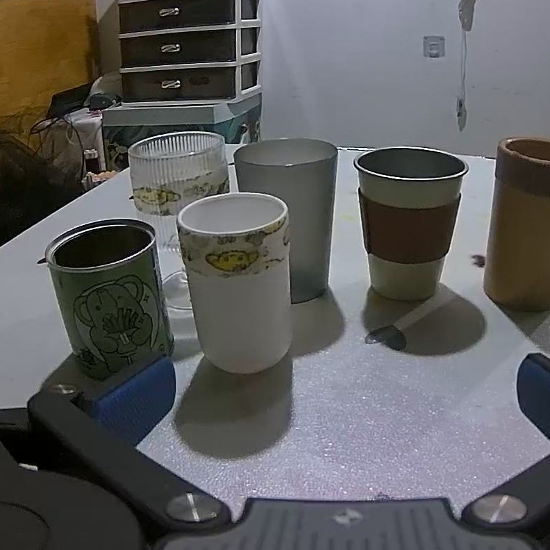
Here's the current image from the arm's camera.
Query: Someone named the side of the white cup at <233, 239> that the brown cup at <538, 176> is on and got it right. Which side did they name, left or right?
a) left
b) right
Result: b) right
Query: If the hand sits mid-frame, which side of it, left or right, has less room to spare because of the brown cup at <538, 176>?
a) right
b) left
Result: a) right
